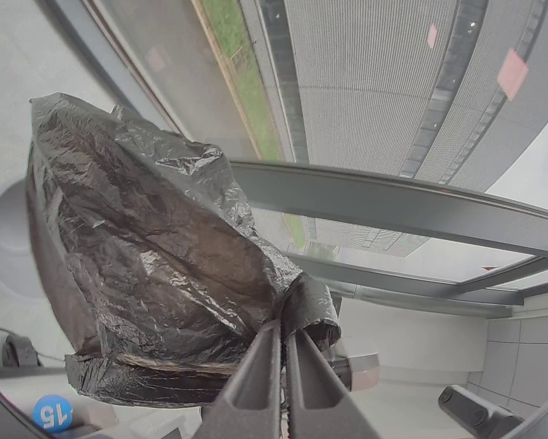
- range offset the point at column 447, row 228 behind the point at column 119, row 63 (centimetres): 13.3
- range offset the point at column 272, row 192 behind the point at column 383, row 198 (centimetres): 10.0
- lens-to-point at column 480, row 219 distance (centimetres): 52.4
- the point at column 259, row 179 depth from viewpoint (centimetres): 78.5
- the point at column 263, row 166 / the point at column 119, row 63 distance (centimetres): 57.8
